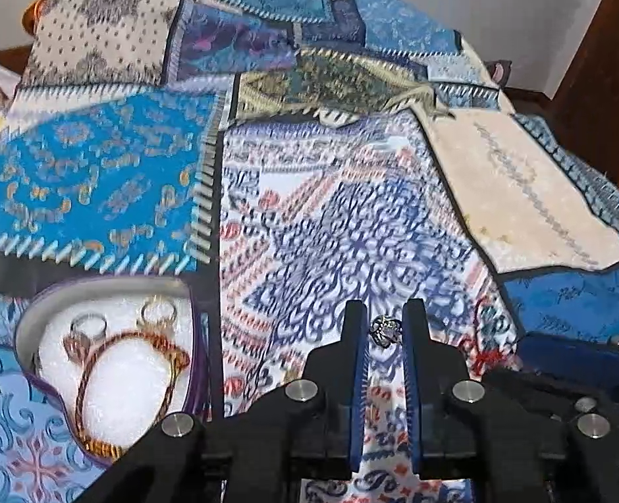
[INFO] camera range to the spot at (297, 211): 27.1 centimetres
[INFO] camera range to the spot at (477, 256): 22.4 centimetres
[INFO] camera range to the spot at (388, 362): 17.5 centimetres
